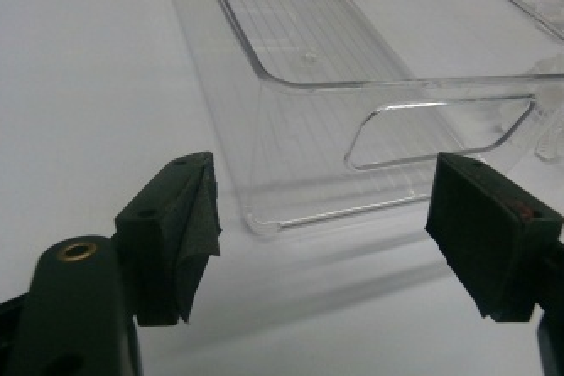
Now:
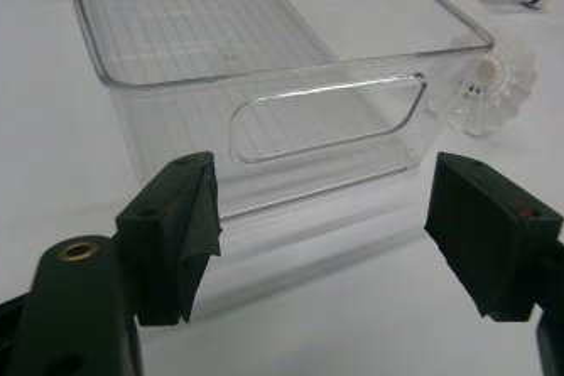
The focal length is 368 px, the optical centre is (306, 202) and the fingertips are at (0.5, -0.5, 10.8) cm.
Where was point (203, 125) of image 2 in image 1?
[333, 129]
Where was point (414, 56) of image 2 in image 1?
[532, 78]
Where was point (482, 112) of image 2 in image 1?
[553, 136]
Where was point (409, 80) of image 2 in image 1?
[518, 100]
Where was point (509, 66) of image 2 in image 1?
out of view
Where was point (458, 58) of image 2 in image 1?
out of view
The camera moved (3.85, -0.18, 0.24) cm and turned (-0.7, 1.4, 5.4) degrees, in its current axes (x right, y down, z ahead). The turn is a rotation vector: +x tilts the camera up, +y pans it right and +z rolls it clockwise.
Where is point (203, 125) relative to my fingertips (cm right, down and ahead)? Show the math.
Match in image 1: (333, 129)
Lens distortion: small
Without the rotation = (333, 129) rotated by (0.7, -1.4, -5.4) degrees = (317, 123)
Disparity in x = 317 - 203 = 114 px
Pixels from centre = 317 - 306 = 11 px
Depth = (focal length * move right - pixels from centre * move ahead) / disparity = (368 * 3.85 - 11 * 0.24) / 114 = (1416.8 - 2.64) / 114 = 1414.16 / 114 = 12.4 cm
Right of the camera = (x - centre x) * depth / focal length = (203 - 306) * 12.4 / 368 = -3.5 cm
Down from the camera = (y - centre y) * depth / focal length = (125 - 202) * 12.4 / 368 = -2.6 cm
Offset = (right, down, depth) - fingertips = (-3.5, -2.6, 12.4) - (0.5, -0.5, 10.8) = (-4.0, -2.1, 1.6) cm
Would closing now pinch that exact spot? no
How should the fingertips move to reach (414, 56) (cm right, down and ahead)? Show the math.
Match in image 1: (532, 78)
Lens distortion: small
Without the rotation = (532, 78) rotated by (0.7, -1.4, -5.4) degrees = (508, 55)
Disparity in x = 508 - 414 = 94 px
Pixels from centre = 508 - 306 = 202 px
Depth = (focal length * move right - pixels from centre * move ahead) / disparity = (368 * 3.85 - 202 * 0.24) / 94 = (1416.8 - 48.48) / 94 = 1368.32 / 94 = 14.6 cm
Right of the camera = (x - centre x) * depth / focal length = (414 - 306) * 14.6 / 368 = 4.3 cm
Down from the camera = (y - centre y) * depth / focal length = (56 - 202) * 14.6 / 368 = -5.8 cm
Offset = (right, down, depth) - fingertips = (4.3, -5.8, 14.6) - (0.5, -0.5, 10.8) = (3.8, -5.3, 3.8) cm
Would closing now pinch that exact spot? no
